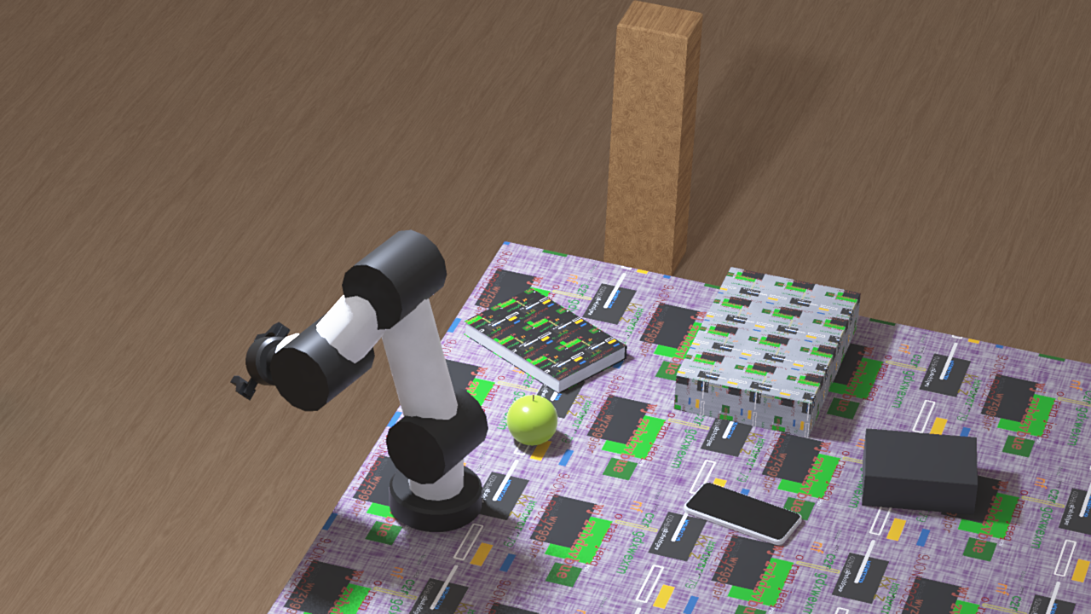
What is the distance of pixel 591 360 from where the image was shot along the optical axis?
15.967ft

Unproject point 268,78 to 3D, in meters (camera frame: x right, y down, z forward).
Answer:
(-0.525, -0.433, 6.789)

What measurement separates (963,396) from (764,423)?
289 mm

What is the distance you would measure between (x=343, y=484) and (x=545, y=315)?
2.882 ft

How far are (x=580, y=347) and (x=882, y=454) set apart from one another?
47.1 cm

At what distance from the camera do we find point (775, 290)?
4.967 meters

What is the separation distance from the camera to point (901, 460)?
4.656 meters

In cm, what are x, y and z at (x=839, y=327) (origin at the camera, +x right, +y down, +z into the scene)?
(40.2, 2.7, 489.7)

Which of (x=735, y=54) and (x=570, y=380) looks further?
(x=735, y=54)

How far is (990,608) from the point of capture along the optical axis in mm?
4484

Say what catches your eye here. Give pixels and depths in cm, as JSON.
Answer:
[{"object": "box", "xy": [767, 352], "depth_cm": 483.8}, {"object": "book", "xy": [545, 340], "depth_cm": 490.2}]

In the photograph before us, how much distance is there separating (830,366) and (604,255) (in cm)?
147.7

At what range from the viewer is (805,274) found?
6292mm

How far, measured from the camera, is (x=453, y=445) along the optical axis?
4.509 m

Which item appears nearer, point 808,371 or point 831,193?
point 808,371

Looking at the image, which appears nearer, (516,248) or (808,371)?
(808,371)

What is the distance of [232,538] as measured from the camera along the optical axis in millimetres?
5597

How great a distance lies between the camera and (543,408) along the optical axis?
4706 millimetres
